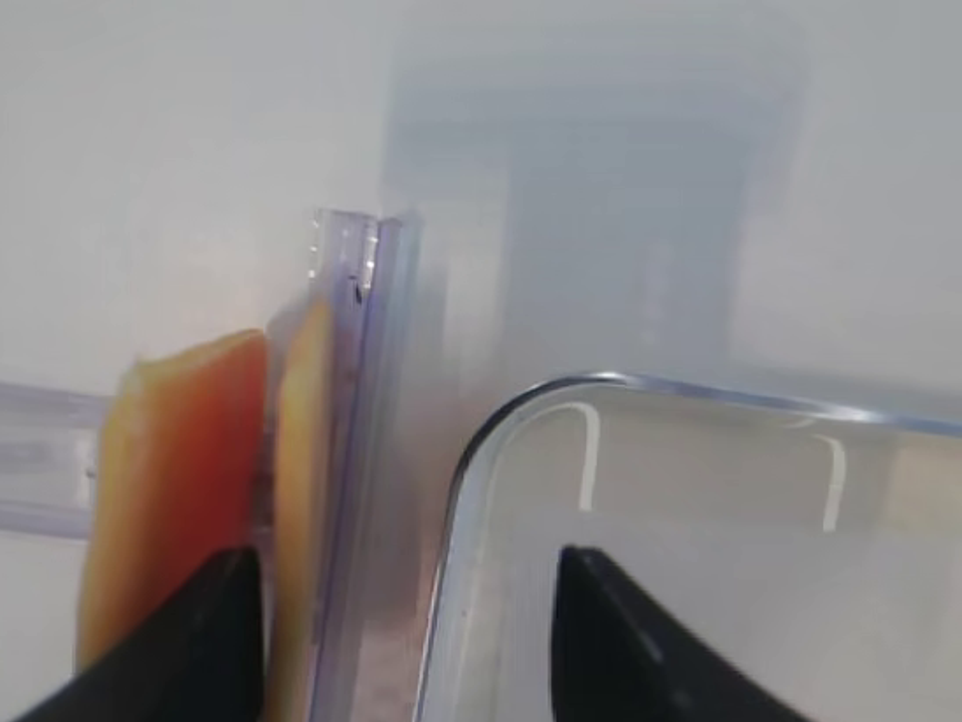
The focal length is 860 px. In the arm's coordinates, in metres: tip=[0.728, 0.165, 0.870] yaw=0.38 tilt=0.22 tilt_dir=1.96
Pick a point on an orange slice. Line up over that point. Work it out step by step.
Orange slice: at (151, 540)
Going straight down, the gripper lands at: (403, 448)
Gap right in the picture ≈ -0.032 m
Gap up in the picture ≈ 0.009 m (as if seen from straight overhead; perspective puts the point's pixel below the landing spot)
Picture right, in the arm's axes = (cos(yaw), sin(yaw)) = (cos(0.38), sin(0.38)) = (0.929, 0.371)
Picture up, in the arm's axes = (-sin(yaw), cos(yaw)) = (-0.371, 0.929)
Move = gap right · picture right + gap up · picture up = -0.032 · (0.929, 0.371) + 0.009 · (-0.371, 0.929) = (-0.033, -0.004) m
Target = tip + move = (0.728, 0.165) + (-0.033, -0.004) = (0.695, 0.161) m
Distance to move = √((-0.033)² + (-0.004)²) = 0.033 m
Lined up before moving (within 0.02 m)? 0.033 ≥ 0.02, so no
